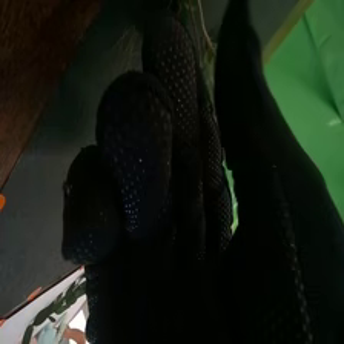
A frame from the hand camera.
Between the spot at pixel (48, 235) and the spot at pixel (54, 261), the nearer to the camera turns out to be the spot at pixel (48, 235).
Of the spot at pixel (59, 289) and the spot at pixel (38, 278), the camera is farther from the spot at pixel (59, 289).
